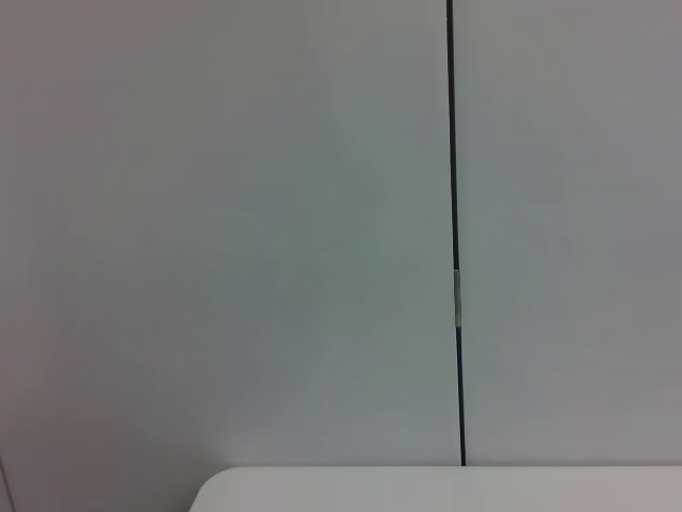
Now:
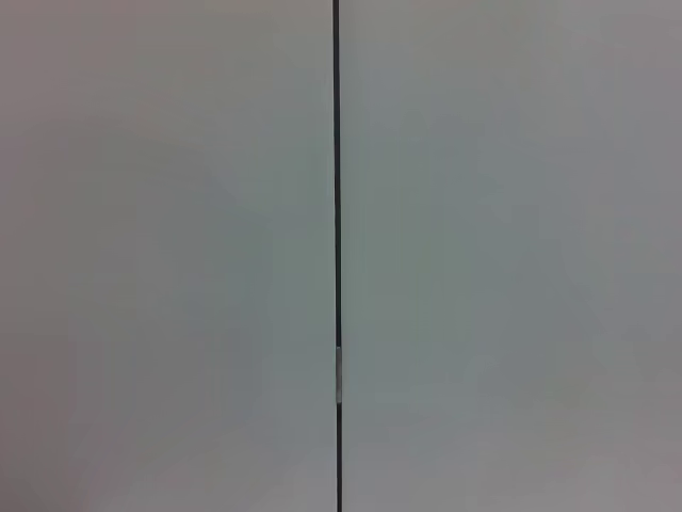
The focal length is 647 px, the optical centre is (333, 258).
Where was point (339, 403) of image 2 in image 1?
[458, 327]
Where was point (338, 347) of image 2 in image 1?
[455, 270]
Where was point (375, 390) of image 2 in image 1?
[495, 313]
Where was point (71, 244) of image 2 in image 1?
[189, 180]
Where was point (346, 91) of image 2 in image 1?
out of view
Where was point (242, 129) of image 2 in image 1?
[351, 49]
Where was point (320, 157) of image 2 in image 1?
[432, 71]
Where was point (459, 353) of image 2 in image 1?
[585, 270]
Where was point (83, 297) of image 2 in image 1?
[203, 232]
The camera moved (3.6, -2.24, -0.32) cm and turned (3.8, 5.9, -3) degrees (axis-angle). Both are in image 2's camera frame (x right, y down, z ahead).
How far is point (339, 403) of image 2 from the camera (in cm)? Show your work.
Same point in image 1: (458, 327)
Lens distortion: small
Without the rotation = (458, 327) rotated by (-3.8, -5.9, 3) degrees = (386, 374)
Shift in x = 386 − 339 = 47 px
Pixels from centre = 386 − 333 = 53 px
Depth = (focal length × move right − pixels from centre × move ahead) ÷ shift = (647 × 3.6 − 53 × (-0.32)) ÷ 47 = (2329.2 − (-16.96)) ÷ 47 = 2346.16 ÷ 47 = 49.9 cm
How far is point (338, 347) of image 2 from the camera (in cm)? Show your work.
Same point in image 1: (455, 270)
Lens distortion: small
Without the rotation = (455, 270) rotated by (-3.8, -5.9, 3) degrees = (386, 317)
Shift in x = 386 − 338 = 48 px
Pixels from centre = 386 − 333 = 53 px
Depth = (focal length × move right − pixels from centre × move ahead) ÷ shift = (647 × 3.6 − 53 × (-0.32)) ÷ 48 = (2329.2 − (-16.96)) ÷ 48 = 2346.16 ÷ 48 = 48.9 cm
